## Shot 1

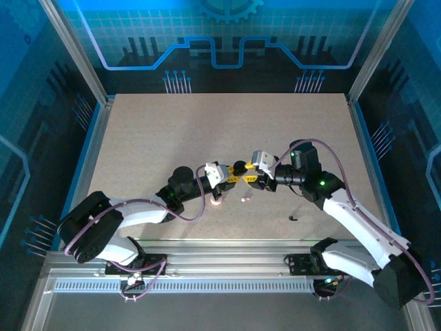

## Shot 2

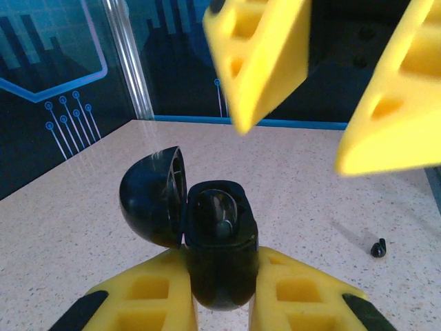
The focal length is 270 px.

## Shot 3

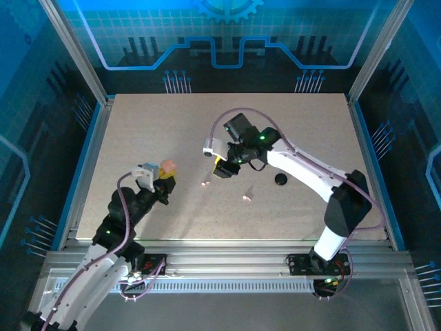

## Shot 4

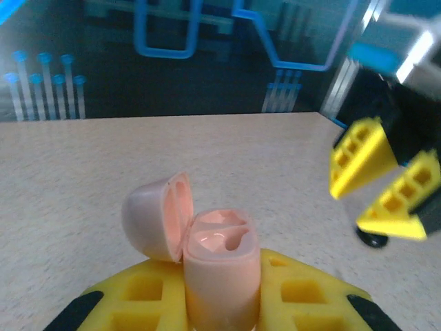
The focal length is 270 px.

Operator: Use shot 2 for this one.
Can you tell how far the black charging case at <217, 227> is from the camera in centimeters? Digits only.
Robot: 6.7
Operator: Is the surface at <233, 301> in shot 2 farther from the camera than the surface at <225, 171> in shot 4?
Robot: no
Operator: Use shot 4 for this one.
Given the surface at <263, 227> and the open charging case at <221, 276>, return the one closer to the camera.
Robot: open charging case at <221, 276>
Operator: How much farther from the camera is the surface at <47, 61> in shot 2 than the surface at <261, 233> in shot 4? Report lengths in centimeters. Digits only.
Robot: 15.5
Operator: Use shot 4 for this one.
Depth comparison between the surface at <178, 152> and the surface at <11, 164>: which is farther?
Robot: surface at <178, 152>
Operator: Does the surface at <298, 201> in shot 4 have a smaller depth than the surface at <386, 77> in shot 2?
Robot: no
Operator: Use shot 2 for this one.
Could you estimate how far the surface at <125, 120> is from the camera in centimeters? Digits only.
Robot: 78.4
